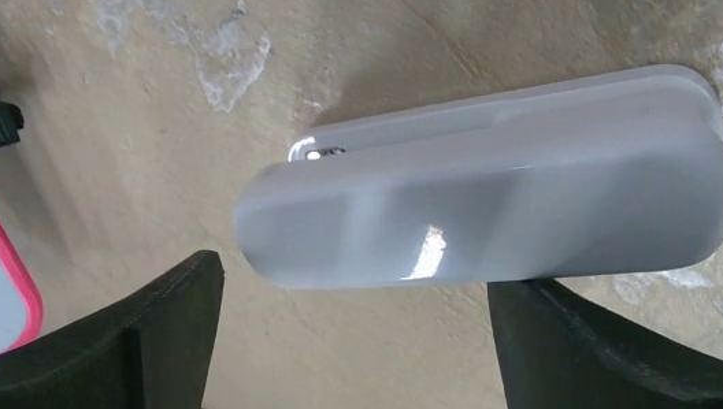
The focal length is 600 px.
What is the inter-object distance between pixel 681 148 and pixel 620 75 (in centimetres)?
3.6

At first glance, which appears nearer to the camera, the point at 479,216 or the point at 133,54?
the point at 479,216

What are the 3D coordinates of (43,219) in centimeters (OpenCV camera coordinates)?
(-13.7, 0.7, 25.4)

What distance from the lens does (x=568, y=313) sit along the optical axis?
0.100 m

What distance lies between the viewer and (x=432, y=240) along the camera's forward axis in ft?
0.389

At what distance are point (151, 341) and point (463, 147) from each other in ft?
0.216

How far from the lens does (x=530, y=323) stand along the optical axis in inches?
4.48

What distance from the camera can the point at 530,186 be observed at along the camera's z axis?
0.105 meters

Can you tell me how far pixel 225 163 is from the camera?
7.49 inches

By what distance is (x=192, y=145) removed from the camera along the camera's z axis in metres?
0.191

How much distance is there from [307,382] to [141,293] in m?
0.150

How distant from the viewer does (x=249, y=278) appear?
22.2cm

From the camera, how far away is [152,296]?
4.33 inches

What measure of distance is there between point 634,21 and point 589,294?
7.8 centimetres

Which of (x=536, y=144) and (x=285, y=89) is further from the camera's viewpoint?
(x=285, y=89)

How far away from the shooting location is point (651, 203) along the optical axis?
0.099 metres

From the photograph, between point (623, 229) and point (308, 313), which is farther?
point (308, 313)

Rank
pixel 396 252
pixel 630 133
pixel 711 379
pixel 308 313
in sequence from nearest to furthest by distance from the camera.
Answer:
pixel 711 379
pixel 630 133
pixel 396 252
pixel 308 313

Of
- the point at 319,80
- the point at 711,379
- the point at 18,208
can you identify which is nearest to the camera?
the point at 711,379

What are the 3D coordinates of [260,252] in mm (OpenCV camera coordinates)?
(-23, 11, 138)

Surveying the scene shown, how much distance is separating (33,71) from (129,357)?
0.150m

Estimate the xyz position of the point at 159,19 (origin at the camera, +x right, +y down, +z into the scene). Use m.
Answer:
(-0.057, -0.052, 0.166)

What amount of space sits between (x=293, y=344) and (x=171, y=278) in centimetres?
12.3
